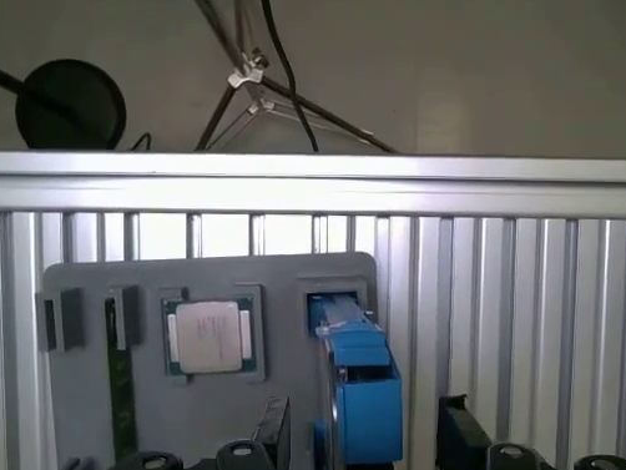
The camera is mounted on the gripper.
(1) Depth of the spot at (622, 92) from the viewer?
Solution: 43.8 inches
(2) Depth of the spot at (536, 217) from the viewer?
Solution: 12.2 inches
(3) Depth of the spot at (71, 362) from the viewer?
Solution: 11.9 inches
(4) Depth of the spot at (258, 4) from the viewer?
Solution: 44.6 inches
